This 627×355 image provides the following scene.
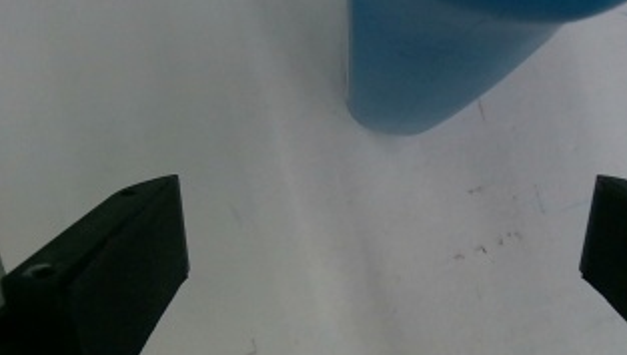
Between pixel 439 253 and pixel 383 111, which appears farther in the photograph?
pixel 439 253

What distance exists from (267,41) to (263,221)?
0.276 ft

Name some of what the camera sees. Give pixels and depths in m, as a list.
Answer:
- bottle (461, 39): 0.062 m

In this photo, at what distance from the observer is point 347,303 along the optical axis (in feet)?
0.666

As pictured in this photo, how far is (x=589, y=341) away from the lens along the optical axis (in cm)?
19.6

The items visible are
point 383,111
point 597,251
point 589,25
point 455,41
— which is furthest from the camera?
point 589,25

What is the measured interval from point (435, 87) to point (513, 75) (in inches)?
4.95

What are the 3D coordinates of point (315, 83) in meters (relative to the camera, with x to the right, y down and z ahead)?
(0.001, -0.044, 0.203)

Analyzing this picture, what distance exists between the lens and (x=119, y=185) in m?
0.210

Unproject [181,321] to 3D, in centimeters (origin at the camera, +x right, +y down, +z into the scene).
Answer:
(-6.1, 6.7, 20.8)

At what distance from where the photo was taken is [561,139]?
0.641ft

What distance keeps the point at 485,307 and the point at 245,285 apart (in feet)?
0.369

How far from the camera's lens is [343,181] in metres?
0.203

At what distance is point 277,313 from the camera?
0.674 feet

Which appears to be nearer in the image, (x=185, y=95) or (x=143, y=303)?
(x=143, y=303)

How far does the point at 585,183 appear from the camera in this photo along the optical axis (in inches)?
7.67

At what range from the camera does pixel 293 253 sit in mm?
205

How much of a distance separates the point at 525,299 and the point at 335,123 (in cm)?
12.1
